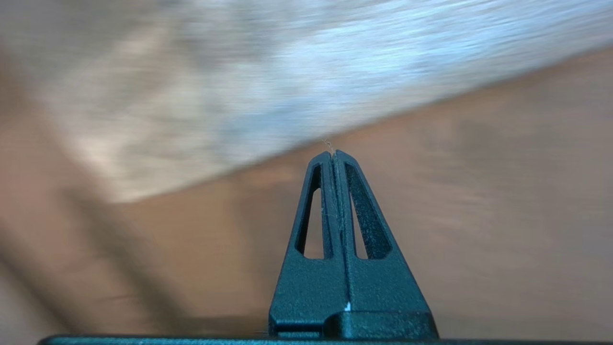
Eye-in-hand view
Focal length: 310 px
**Question:** i need the depth for the point at (188, 148)
**Answer:** The camera is 16.6 inches from the point at (188, 148).

**Question:** Checking: how far is the point at (559, 79) from my camera right now?
**Answer:** 10.5 inches from the camera.

**Question:** farther from camera: the point at (151, 325) or the rug at (239, 86)?
**Answer:** The point at (151, 325), it's more distant.

**Question:** what depth is the point at (67, 104) at
**Answer:** Roughly 17.9 inches from the viewpoint.

**Question:** Which one is farther, camera-wise: the point at (75, 45) or the point at (528, 95)?
**Answer:** The point at (75, 45) is farther.

**Question:** What is the distance between the camera and the point at (546, 93)?
**Answer:** 10.8 inches.

